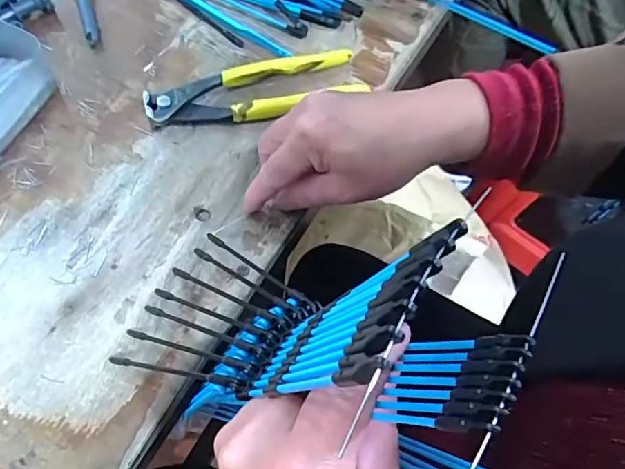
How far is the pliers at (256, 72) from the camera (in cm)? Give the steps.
Opposite edges: (142, 105), (352, 59)
Actual size across the view ≈ 15.9 cm
Size in the image = √((352 − 142)² + (105 − 59)²) = 215 px
Focal length ≈ 510 px
Distance from the camera = focal length × actual size ÷ size in the image = 510 × 15.9 ÷ 215 = 37.7 cm
